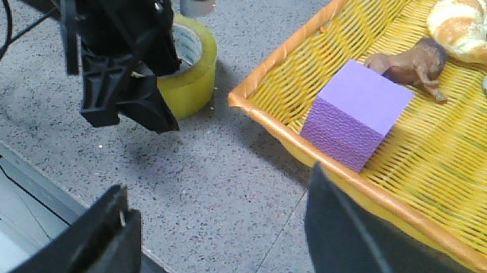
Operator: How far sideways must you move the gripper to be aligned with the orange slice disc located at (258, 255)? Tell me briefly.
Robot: There isn't an orange slice disc in this view.
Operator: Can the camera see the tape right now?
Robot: Yes
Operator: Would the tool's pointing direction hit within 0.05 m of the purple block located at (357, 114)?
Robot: No
